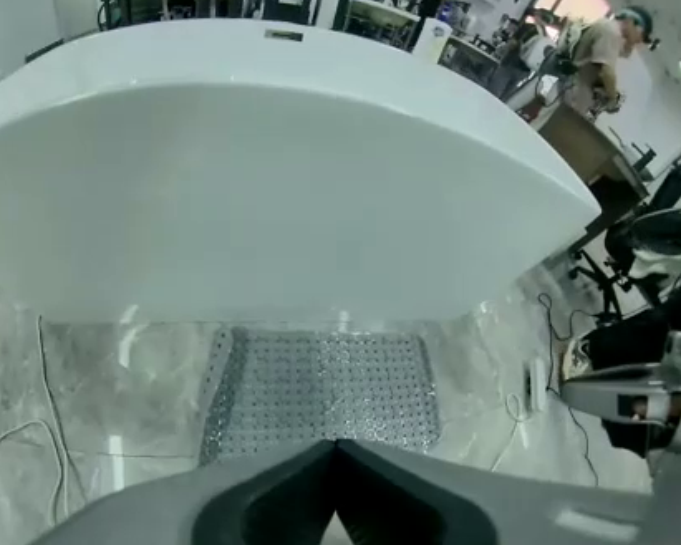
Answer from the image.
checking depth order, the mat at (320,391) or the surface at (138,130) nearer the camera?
surface at (138,130)

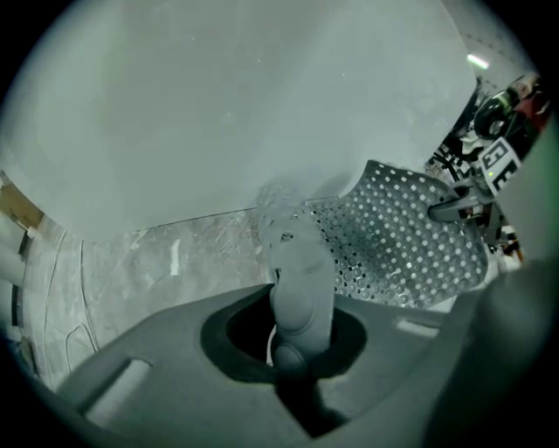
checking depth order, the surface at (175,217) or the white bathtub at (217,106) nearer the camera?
white bathtub at (217,106)

